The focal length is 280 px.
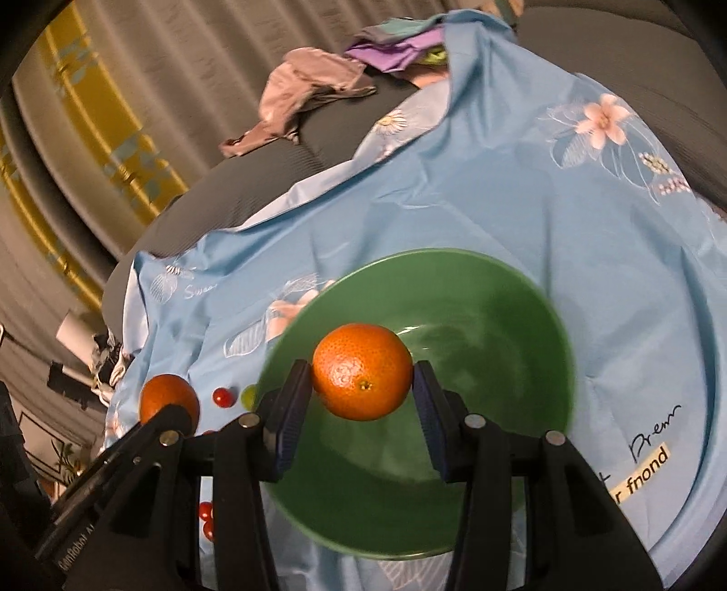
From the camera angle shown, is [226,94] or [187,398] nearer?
[187,398]

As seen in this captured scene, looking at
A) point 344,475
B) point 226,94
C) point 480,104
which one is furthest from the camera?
point 226,94

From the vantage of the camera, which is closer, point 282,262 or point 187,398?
point 187,398

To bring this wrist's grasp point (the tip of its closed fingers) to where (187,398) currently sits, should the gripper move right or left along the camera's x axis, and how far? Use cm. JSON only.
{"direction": "left", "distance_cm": 9.5}

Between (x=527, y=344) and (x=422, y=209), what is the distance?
27.4cm

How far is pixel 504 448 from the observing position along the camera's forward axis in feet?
0.20

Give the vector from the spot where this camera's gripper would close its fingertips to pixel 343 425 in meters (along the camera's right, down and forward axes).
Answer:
(-0.019, 0.072, 0.090)

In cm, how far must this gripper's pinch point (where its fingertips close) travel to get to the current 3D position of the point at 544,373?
10.7

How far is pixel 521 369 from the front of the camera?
0.17 m

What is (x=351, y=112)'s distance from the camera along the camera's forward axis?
1.602 feet

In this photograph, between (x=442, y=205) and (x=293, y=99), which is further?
(x=293, y=99)

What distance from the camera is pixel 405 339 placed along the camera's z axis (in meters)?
0.25

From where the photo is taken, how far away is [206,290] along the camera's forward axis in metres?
0.57

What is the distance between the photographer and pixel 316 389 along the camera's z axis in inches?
4.48

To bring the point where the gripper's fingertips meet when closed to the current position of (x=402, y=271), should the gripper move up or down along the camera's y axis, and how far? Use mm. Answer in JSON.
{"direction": "up", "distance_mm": 57}

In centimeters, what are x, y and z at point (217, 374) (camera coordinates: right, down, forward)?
(-20.2, 10.6, 33.6)

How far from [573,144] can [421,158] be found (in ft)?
0.89

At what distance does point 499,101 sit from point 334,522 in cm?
64.2

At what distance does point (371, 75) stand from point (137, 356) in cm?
91.5

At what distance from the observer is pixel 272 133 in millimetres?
506

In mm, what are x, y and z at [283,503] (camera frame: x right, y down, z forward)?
(-46, 117, 122)

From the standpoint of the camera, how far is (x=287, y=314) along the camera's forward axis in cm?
32.4

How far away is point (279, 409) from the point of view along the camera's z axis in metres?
0.08

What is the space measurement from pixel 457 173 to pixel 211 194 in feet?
1.68

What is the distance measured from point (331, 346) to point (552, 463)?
9.3 centimetres

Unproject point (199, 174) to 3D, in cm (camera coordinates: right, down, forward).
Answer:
(-61.8, -45.8, 83.8)

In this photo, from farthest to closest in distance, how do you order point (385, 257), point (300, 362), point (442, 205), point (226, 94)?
point (226, 94) > point (442, 205) > point (385, 257) > point (300, 362)
